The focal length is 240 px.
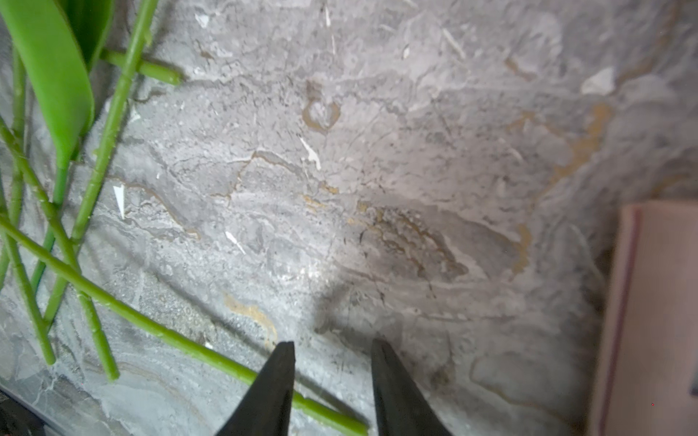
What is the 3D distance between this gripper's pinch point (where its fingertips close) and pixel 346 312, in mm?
15

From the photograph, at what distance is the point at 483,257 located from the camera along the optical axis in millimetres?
78

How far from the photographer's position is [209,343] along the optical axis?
0.14 m

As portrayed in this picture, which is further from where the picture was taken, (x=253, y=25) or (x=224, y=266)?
(x=224, y=266)

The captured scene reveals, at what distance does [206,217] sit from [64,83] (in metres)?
0.08

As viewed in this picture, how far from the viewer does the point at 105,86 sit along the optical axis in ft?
0.42

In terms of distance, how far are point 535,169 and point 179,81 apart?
0.453 ft

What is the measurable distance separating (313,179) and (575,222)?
82 mm

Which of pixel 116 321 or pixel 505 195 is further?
pixel 116 321

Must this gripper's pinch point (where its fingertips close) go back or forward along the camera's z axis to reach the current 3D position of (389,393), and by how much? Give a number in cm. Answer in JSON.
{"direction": "back", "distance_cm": 2.6}

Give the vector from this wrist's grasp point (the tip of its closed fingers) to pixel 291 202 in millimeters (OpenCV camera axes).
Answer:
(-19, -55, 6)

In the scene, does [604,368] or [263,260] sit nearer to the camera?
[604,368]

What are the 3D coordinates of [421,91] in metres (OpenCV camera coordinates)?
(0.027, -0.036, 0.076)

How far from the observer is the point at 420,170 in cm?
8.0

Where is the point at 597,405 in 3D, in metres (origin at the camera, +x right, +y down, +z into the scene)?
(0.073, 0.049, 0.067)

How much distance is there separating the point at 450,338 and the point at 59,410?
0.39 m

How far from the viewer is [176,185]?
0.12 m

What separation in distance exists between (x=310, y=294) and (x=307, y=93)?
7.5 cm

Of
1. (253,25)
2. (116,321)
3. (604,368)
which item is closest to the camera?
(604,368)

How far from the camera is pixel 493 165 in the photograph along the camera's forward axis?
0.238 feet

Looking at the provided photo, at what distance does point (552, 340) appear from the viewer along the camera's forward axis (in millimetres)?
75

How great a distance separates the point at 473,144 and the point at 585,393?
7.9cm

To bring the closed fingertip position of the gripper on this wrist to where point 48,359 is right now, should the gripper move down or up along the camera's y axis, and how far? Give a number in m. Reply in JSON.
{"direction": "down", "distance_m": 0.068}

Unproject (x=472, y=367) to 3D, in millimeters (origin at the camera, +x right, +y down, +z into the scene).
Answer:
(49, 50, 86)

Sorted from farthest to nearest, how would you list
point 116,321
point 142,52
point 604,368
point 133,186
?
point 116,321
point 133,186
point 142,52
point 604,368

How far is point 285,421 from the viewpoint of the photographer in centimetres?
8.2

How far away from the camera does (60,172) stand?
148 mm
